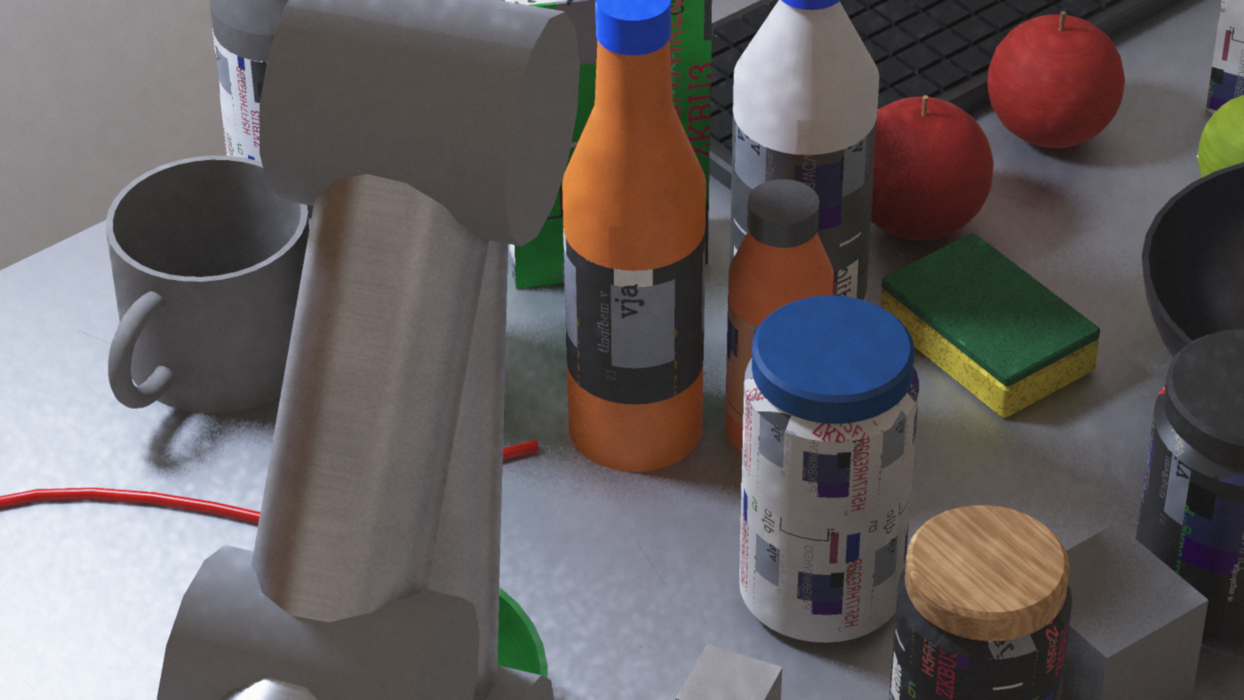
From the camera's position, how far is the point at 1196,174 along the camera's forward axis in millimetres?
1527

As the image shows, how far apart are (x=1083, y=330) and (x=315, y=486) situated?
2.006 ft

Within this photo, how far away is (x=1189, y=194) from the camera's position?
4.646ft

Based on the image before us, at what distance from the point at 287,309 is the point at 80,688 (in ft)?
0.670

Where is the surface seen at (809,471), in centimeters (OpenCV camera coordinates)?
(7.3, 4.8, 122.2)

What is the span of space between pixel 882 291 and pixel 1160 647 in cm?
26.5

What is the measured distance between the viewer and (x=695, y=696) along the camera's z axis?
1226 mm

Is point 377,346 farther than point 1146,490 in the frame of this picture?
No

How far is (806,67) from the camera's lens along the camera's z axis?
133.5 centimetres

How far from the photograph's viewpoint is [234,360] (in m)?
1.382

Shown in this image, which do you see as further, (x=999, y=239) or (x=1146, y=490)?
(x=999, y=239)

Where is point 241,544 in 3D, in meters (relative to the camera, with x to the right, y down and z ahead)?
(-0.164, 0.084, 1.337)

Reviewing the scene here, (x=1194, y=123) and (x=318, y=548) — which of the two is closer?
(x=318, y=548)

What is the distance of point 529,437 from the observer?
138.7 centimetres

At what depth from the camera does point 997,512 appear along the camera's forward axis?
3.832ft

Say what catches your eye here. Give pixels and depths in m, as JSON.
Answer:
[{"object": "bottle", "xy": [634, 255], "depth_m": 1.289}, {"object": "jar", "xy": [982, 609], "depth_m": 1.130}]

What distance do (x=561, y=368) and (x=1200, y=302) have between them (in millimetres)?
294

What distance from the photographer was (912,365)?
1.216 m
